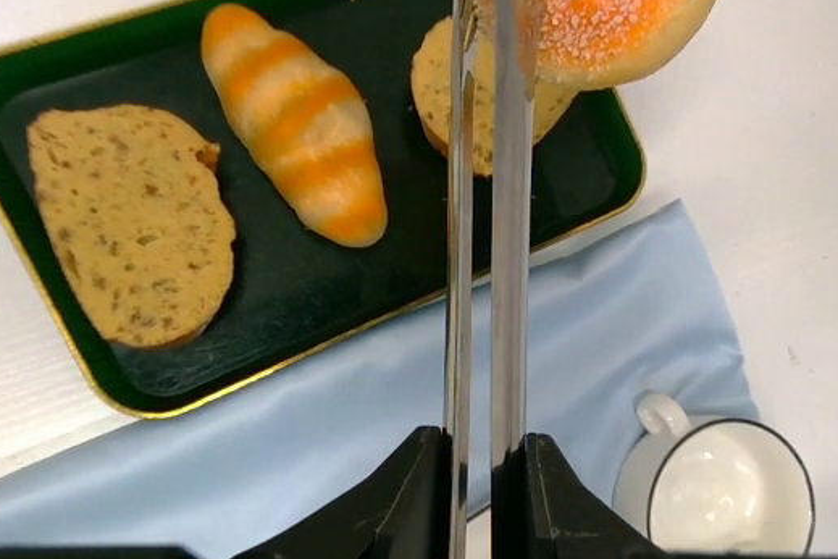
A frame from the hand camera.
How long is the bread at (141, 230) at its longest point (millimeters)? Answer in JSON. -> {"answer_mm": 111}
Now find how far the green tray at (305, 291) is from the bread at (141, 230). I need it in millimeters. Answer in JSON. -> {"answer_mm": 79}
